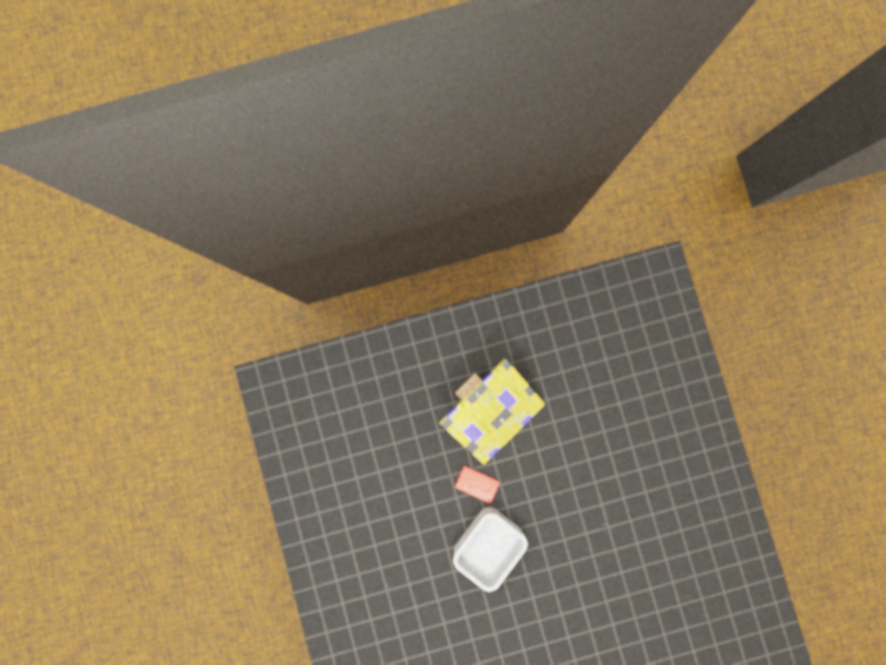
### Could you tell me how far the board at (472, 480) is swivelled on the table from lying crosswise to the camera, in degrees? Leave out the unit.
24

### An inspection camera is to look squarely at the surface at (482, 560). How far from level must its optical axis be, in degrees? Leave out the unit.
90

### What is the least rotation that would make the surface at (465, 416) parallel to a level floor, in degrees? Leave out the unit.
37

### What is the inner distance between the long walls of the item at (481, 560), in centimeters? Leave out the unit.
7.5

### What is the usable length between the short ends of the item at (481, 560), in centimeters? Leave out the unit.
9.6

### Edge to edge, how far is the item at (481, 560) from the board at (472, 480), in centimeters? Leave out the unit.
0.9

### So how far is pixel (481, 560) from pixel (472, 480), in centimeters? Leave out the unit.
13.4

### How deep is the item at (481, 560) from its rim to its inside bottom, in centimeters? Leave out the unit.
4.6

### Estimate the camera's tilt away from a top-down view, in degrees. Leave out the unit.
3

